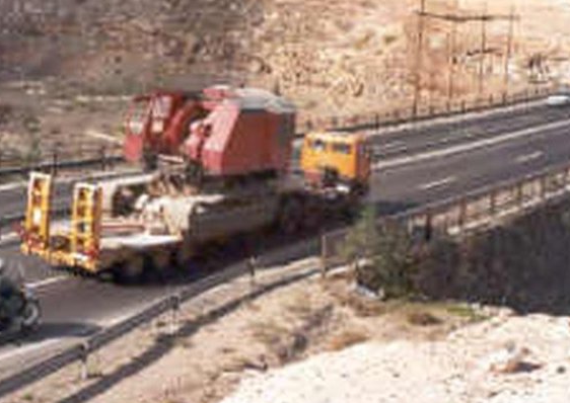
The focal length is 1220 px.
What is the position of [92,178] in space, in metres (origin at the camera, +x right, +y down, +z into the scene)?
(-6.38, -0.76, 40.40)

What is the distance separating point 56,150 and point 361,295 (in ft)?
71.7

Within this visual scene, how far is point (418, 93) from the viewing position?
79415mm

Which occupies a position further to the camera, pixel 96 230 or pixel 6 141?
pixel 6 141

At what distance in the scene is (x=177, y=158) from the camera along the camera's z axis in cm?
2892

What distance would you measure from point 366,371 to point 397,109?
2009 inches

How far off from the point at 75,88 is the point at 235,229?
158ft

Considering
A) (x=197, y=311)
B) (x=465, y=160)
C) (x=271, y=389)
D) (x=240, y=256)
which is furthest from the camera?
(x=465, y=160)

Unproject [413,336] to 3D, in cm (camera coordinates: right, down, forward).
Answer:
(248, 262, 2354)

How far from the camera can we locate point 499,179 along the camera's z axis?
4532cm

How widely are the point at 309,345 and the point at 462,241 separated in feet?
32.9

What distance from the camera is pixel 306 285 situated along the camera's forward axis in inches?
1060

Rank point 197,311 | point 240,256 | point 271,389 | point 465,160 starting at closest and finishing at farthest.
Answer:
1. point 271,389
2. point 197,311
3. point 240,256
4. point 465,160

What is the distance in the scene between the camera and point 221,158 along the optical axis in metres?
28.2

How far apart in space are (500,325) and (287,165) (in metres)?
8.71

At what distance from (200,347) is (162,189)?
795 centimetres

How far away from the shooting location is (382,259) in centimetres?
2732

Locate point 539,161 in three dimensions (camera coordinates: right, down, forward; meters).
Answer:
(10.62, -1.67, 50.92)

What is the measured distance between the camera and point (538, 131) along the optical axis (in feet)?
202

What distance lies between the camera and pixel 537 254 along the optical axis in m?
35.3

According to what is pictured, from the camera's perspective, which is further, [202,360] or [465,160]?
[465,160]

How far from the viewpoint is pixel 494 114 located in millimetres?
67407
